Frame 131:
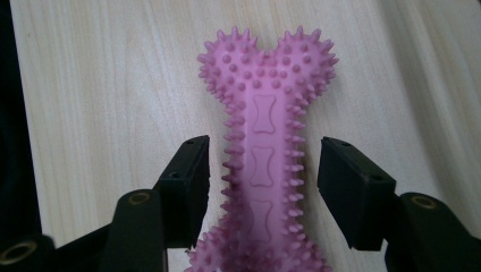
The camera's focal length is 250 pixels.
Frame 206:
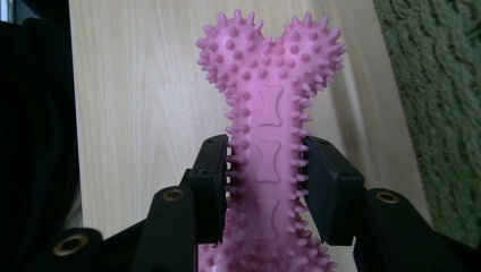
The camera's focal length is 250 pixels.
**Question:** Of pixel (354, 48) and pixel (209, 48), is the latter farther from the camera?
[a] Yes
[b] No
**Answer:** b

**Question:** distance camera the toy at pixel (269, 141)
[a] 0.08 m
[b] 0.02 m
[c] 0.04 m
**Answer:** a

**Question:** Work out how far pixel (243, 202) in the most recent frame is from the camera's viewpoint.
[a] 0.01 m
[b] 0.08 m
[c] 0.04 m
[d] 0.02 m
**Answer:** b

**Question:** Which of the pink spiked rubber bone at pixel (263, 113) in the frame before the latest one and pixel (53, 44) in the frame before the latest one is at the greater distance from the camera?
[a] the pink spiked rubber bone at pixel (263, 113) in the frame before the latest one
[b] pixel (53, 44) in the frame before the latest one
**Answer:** b

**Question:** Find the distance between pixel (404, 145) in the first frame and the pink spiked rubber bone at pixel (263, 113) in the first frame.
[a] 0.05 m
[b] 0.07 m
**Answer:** b

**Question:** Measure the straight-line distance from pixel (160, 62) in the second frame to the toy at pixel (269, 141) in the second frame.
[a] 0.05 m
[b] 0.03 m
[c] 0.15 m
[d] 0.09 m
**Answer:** c

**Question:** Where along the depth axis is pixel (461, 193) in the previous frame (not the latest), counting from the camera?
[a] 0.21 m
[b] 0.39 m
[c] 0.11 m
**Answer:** c

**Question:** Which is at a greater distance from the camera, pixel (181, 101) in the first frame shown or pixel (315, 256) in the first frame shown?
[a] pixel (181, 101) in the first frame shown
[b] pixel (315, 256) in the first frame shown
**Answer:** a

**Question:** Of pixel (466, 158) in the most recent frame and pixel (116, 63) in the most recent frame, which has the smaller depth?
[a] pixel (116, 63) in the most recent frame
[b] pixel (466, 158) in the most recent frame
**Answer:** b

